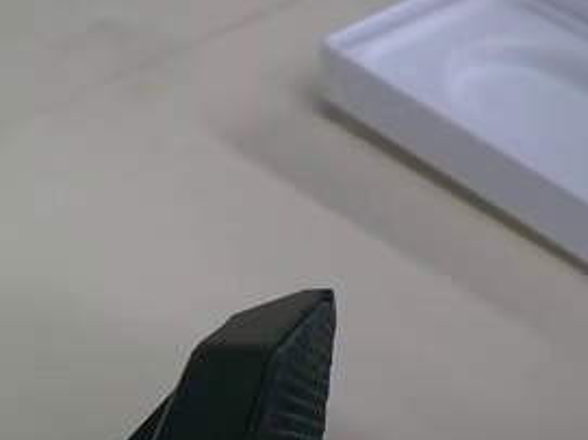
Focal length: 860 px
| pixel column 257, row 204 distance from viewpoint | 24.4cm. |
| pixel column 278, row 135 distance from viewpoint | 26.6cm. |
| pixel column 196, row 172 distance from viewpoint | 25.7cm. |
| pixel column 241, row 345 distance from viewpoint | 8.1cm. |
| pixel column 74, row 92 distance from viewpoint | 29.2cm. |
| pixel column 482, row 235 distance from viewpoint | 22.8cm. |
